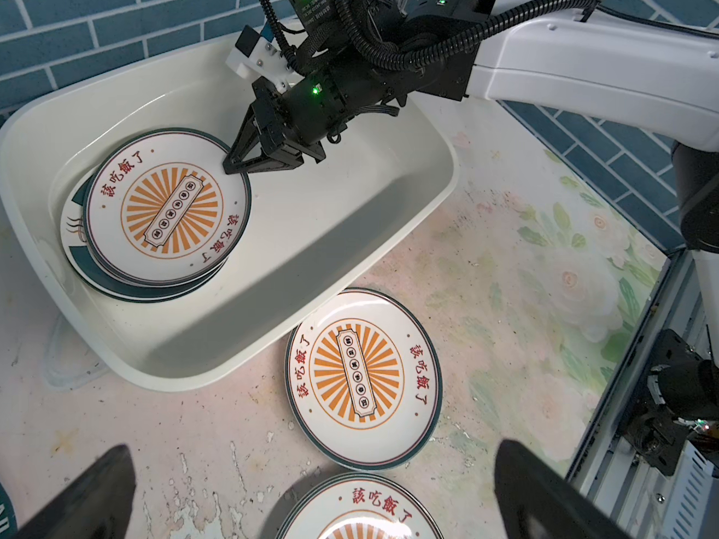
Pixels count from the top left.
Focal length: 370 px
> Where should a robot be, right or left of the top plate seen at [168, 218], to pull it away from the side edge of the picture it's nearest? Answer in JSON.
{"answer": "right"}
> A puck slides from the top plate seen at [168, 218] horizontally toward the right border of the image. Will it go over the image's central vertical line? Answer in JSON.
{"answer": "yes"}
